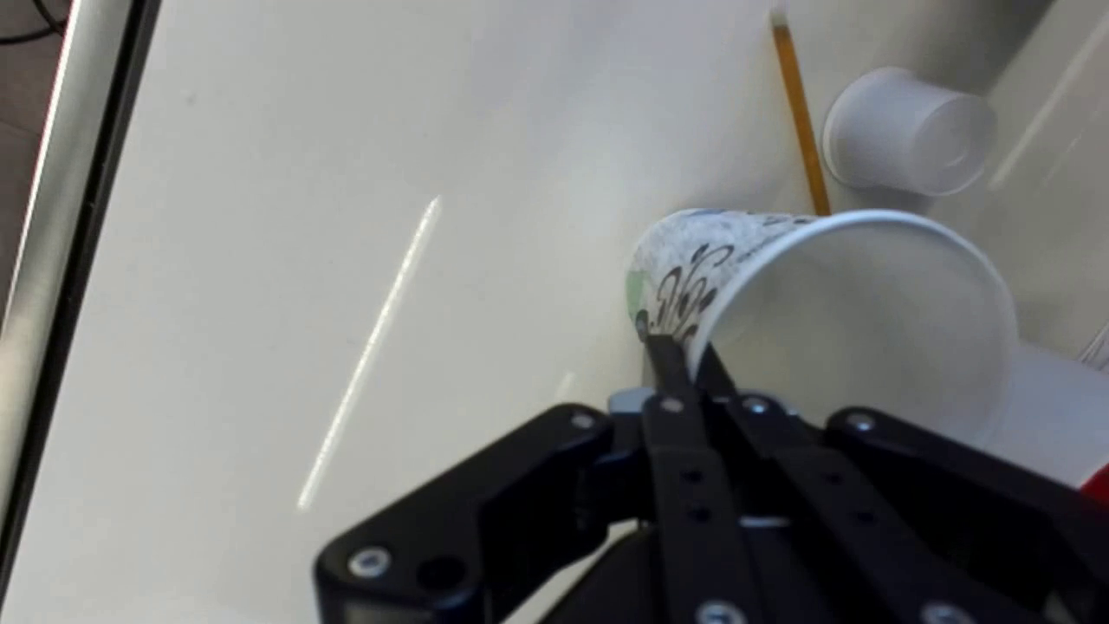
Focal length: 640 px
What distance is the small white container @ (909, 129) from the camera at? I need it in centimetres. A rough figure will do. 22 centimetres
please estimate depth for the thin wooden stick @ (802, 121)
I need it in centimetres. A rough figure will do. 26 centimetres
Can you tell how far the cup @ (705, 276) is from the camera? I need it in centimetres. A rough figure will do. 17 centimetres
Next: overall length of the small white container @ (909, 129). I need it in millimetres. 60 millimetres
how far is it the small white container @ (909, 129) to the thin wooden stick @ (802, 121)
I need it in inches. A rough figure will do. 2 inches
